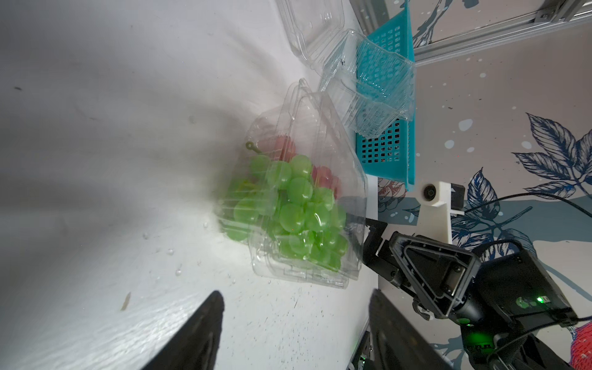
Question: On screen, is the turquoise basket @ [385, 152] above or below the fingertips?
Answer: above

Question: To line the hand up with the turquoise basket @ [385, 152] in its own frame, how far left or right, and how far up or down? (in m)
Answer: right 0.182 m / down 0.052 m

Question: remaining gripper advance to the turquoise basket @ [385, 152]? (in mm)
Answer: approximately 335 mm

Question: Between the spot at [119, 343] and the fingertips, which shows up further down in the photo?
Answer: the spot at [119, 343]

